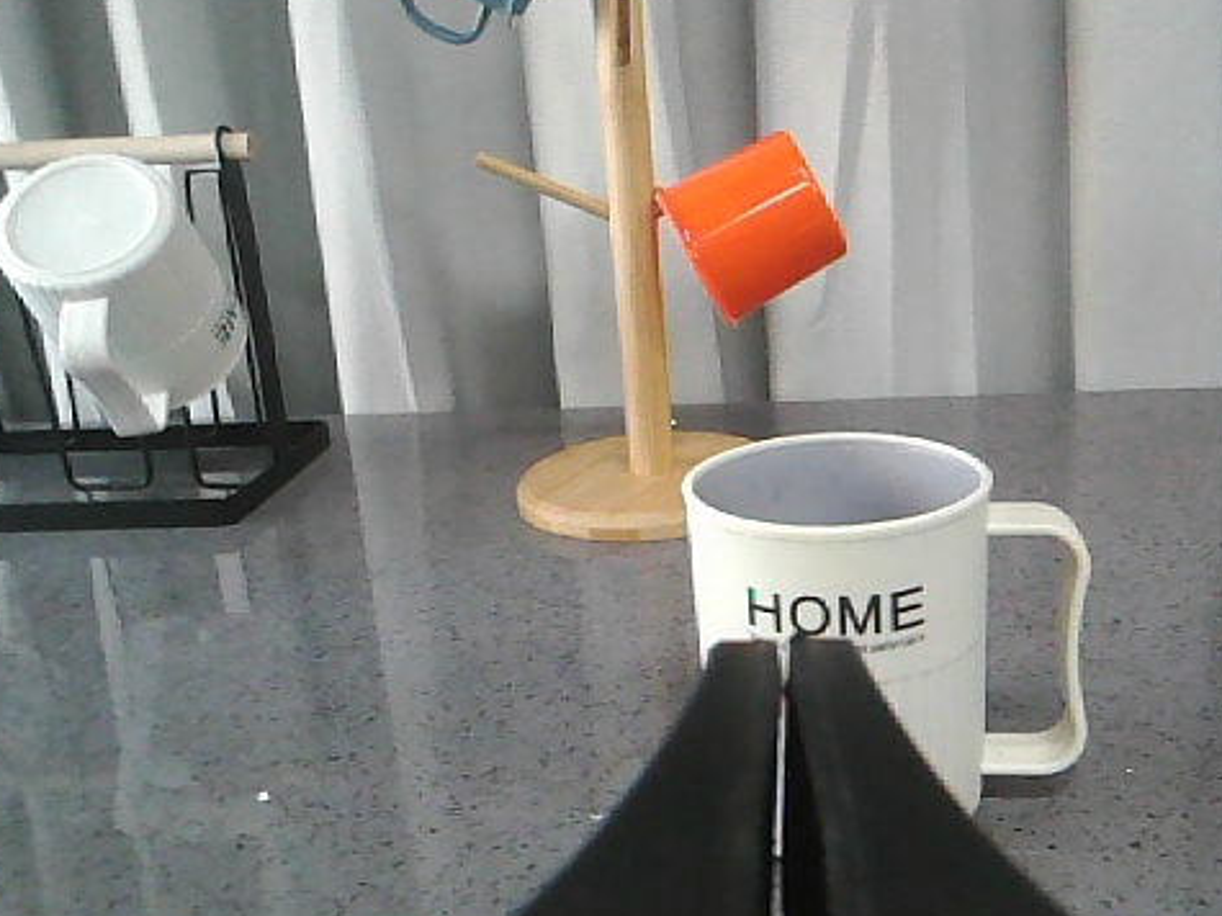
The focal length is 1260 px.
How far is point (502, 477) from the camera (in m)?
0.655
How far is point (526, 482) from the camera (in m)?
0.612
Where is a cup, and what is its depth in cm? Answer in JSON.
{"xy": [821, 533], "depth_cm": 30.0}
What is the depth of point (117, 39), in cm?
73.1
